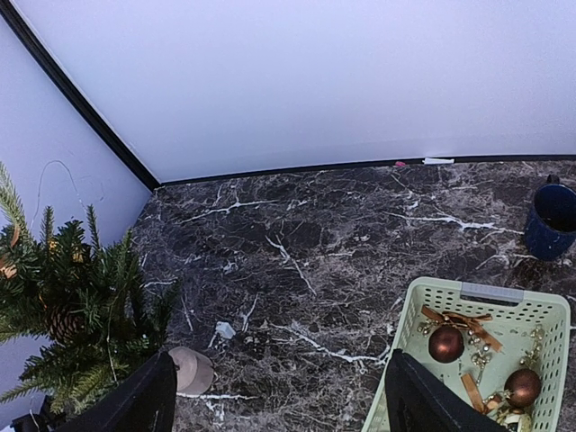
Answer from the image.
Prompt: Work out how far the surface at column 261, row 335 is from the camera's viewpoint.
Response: It's 0.474 m away.

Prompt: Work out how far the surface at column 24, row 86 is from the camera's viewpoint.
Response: It's 0.548 m away.

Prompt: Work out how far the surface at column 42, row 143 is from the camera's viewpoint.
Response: It's 0.615 m away.

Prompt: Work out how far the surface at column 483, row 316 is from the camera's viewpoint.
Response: It's 0.332 m away.

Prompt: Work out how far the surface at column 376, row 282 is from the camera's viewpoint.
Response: It's 0.452 m away.

